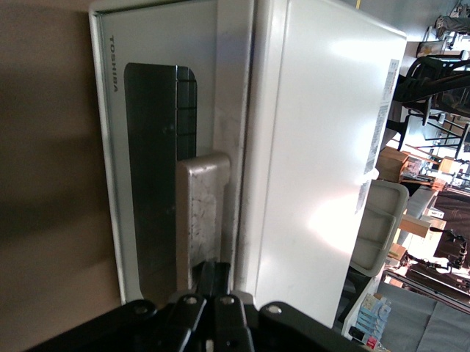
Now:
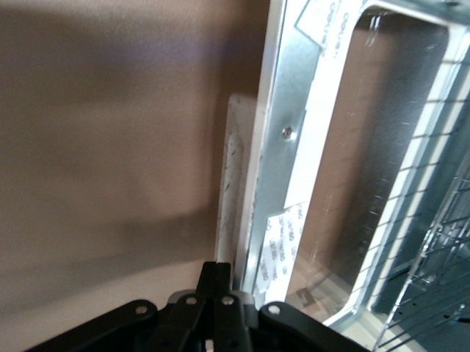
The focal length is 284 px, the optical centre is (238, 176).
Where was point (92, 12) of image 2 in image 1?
out of view
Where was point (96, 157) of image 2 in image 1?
out of view
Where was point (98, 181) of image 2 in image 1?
out of view
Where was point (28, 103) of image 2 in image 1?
out of view
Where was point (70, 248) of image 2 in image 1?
out of view
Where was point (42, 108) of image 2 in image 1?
out of view
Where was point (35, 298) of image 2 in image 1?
out of view
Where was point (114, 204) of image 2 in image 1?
out of view
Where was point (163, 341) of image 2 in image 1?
on the gripper
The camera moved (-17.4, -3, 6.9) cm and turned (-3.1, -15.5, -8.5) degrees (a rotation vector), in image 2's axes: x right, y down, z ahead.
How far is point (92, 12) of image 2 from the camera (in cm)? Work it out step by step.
Same point in image 1: out of view, so can't triangulate
Depth: about 10.7 cm
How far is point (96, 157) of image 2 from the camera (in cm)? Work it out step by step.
Same point in image 1: out of view, so can't triangulate
Depth: about 13.0 cm
